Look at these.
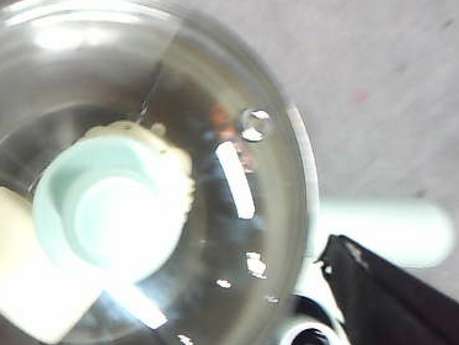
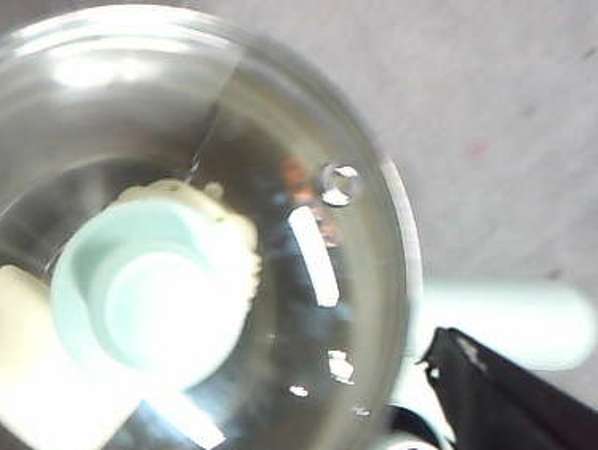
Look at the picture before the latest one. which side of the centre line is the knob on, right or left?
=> Left
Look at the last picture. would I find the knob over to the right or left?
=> Left
